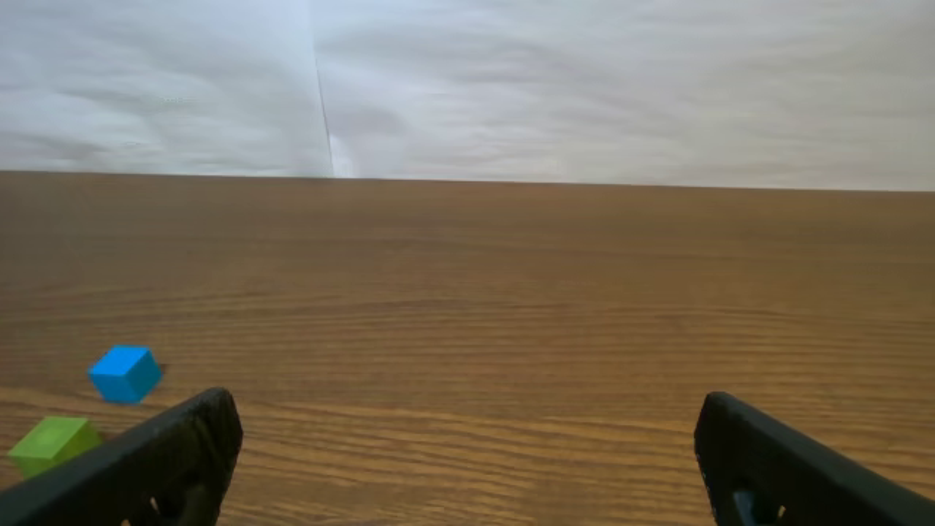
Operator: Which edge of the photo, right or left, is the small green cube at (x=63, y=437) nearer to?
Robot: Left.
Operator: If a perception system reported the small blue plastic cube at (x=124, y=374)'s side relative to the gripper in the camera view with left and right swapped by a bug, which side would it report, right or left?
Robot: Right.
